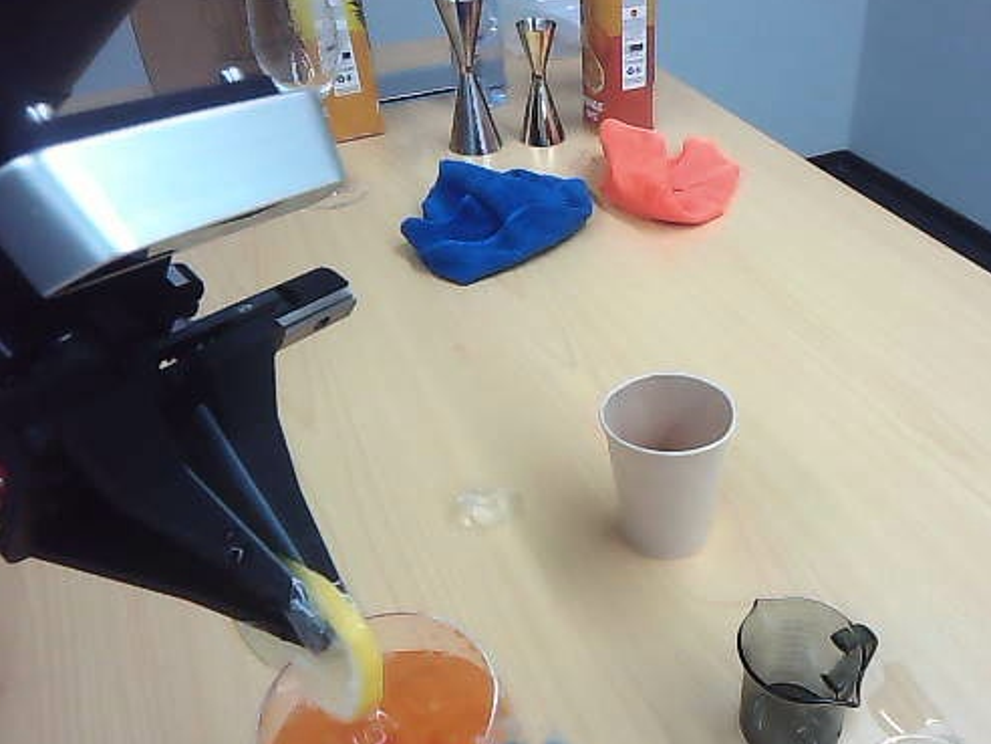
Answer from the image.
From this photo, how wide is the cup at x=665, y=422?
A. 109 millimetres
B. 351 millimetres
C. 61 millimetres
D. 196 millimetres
C
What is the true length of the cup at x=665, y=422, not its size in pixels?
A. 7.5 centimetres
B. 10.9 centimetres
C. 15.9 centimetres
B
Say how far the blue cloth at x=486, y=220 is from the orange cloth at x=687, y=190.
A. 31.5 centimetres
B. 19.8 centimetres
B
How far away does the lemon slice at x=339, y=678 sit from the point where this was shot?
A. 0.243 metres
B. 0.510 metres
A
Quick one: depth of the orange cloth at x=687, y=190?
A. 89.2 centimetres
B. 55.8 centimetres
A
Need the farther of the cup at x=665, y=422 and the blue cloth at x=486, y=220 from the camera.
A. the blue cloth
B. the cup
A
